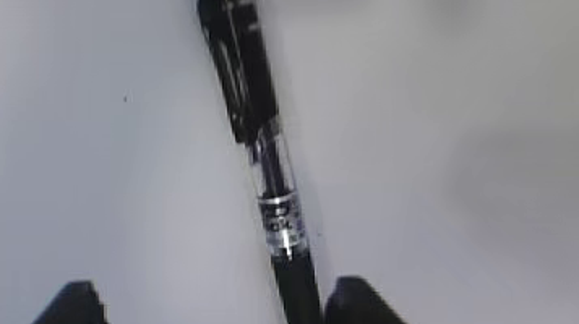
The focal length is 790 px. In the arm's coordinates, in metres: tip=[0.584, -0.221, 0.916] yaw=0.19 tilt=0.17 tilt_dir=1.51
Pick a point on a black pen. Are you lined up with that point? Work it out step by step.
Black pen: at (226, 5)
Going straight down, the gripper lands at: (185, 120)
Offset right in the picture ≈ 0.012 m
Offset up in the picture ≈ 0.033 m
Picture right, in the arm's axes = (cos(yaw), sin(yaw)) = (cos(0.19), sin(0.19)) = (0.982, 0.189)
Picture up, in the arm's axes = (-sin(yaw), cos(yaw)) = (-0.189, 0.982)
Move = offset right * picture right + offset up * picture up = 0.012 * (0.982, 0.189) + 0.033 * (-0.189, 0.982) = (0.006, 0.035) m
Goal = tip + move = (0.584, -0.221) + (0.006, 0.035) = (0.590, -0.186) m
Length of the move = sqrt(0.006^2 + 0.035^2) = 0.036 m
Lined up (within 0.02 m)? 0.036 >= 0.02, so no
